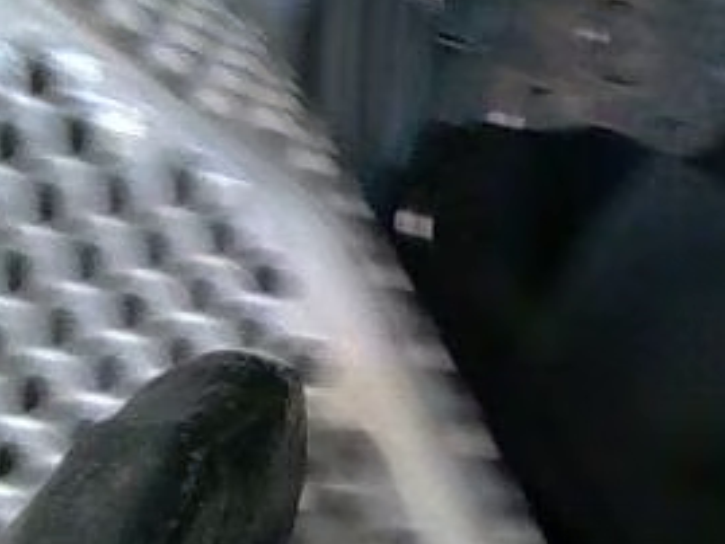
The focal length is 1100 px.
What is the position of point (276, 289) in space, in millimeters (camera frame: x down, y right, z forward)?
(3, -11, 155)

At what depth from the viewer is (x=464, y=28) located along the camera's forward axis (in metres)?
0.36

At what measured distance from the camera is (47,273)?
0.486ft

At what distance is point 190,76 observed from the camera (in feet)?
0.65

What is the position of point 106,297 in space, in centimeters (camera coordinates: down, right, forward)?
(0.4, -3.3, 14.8)

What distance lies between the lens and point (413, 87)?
1.115ft

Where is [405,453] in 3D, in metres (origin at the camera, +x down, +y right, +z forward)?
(0.022, 0.006, 0.130)

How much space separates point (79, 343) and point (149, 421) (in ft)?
0.21

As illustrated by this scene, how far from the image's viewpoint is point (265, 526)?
0.09 metres

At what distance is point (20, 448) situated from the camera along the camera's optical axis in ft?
0.43

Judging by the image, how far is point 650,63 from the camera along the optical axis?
459mm

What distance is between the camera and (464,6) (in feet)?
1.18

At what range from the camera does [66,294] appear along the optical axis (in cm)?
14.6

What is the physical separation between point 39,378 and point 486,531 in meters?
0.06

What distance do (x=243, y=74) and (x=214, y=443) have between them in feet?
0.49
